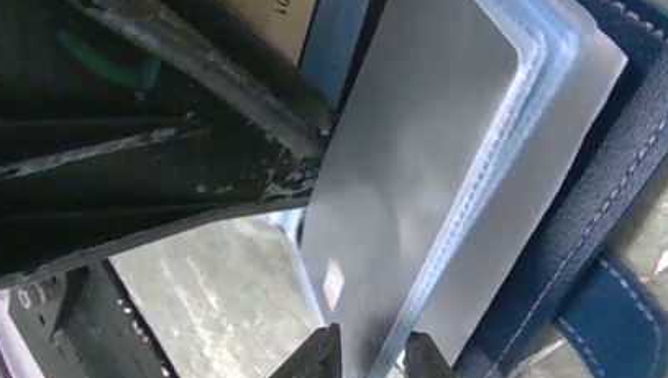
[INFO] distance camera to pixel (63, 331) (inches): 13.8
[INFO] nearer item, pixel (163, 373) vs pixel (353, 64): pixel (353, 64)
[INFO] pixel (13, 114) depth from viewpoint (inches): 4.9
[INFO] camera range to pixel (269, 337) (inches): 9.0
